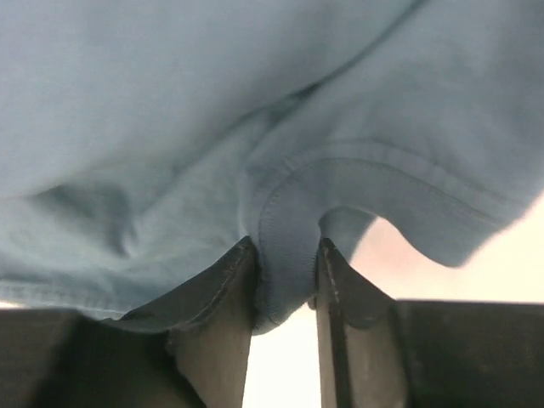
Question: I'd like the distance from the camera to the spot at (334, 175).
Answer: Around 14.3 cm.

Question: Looking at this photo, is the spot at (119, 37) farther from the camera than the spot at (25, 300)? Write 1 for yes and 0 for no.
Answer: 0

Question: Give me the depth of the collar @ (289, 221).
Answer: Around 14.3 cm.

